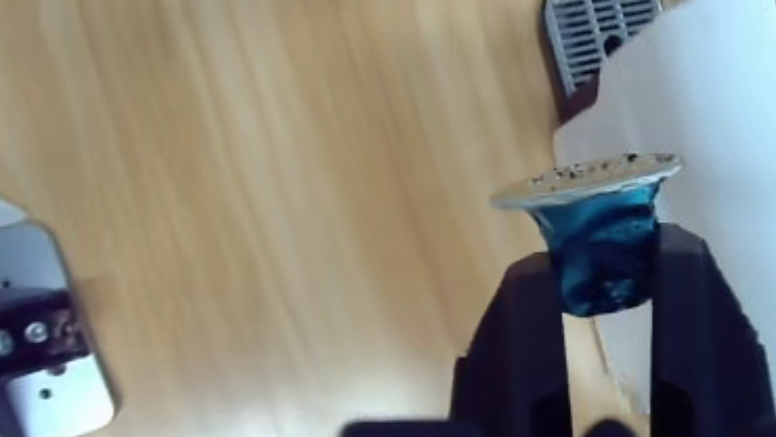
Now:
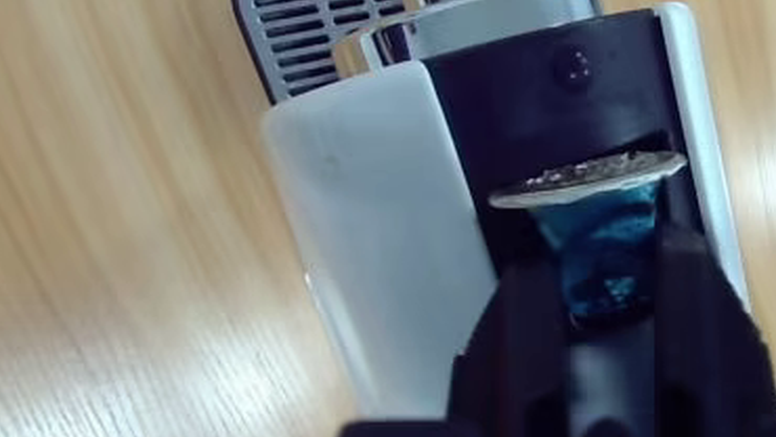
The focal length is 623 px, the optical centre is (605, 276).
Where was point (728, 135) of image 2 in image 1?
out of view
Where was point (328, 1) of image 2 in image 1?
[596, 16]
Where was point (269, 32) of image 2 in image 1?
[562, 36]
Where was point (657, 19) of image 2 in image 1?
out of view
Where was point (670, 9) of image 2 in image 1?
out of view
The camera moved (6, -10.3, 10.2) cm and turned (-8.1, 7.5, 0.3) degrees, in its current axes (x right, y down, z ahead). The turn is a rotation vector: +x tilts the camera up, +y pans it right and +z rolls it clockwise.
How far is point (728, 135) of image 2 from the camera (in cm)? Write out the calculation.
Same point in image 1: out of view, so can't triangulate
Estimated depth ≈ 40.8 cm
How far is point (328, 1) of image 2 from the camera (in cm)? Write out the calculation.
Same point in image 1: (596, 16)
Lens distortion: small
With the camera's turn undone = (596, 16) rotated by (8.1, -7.5, -0.3) degrees = (508, -98)
Parallax in x = 508 − 328 = 180 px
Pixels from centre = 508 − 605 = -97 px
Depth = (focal length × move right − pixels from centre × move ahead) ÷ parallax = (623 × 6 − (-97) × 10.2) ÷ 180 = (3738 − (-989.4)) ÷ 180 = 4727.4 ÷ 180 = 26.3 cm
